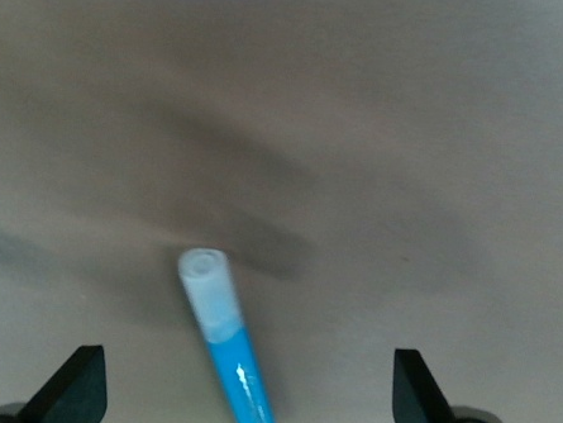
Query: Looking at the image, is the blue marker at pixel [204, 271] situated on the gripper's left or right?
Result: It's left for the blue marker at pixel [204, 271].
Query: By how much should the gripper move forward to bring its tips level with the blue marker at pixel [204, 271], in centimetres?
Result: Roughly 0.6 cm ahead of the tips.
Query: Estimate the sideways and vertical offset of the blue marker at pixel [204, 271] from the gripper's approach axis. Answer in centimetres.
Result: The gripper should go 1.8 cm to the left and 2.9 cm up.
